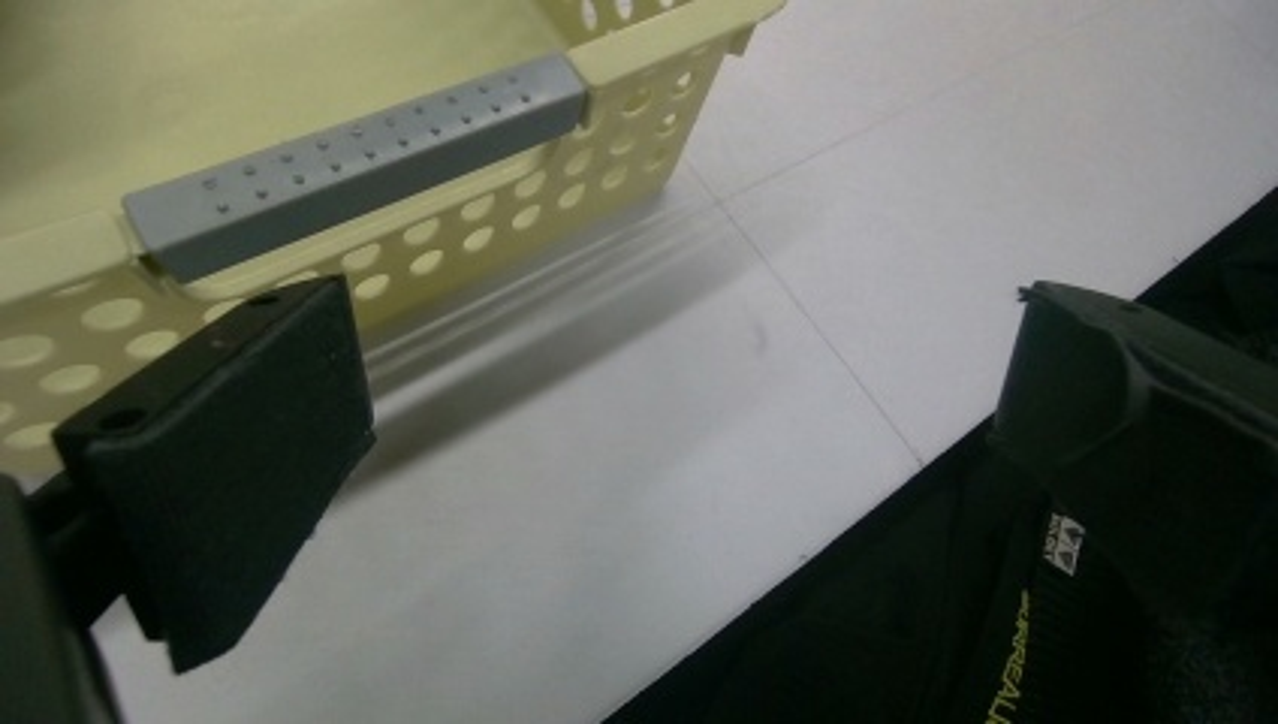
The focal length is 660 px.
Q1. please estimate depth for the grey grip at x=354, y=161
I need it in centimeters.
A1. 11

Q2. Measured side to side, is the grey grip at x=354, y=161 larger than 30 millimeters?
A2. Nope.

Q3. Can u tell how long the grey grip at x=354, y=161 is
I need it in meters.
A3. 0.08

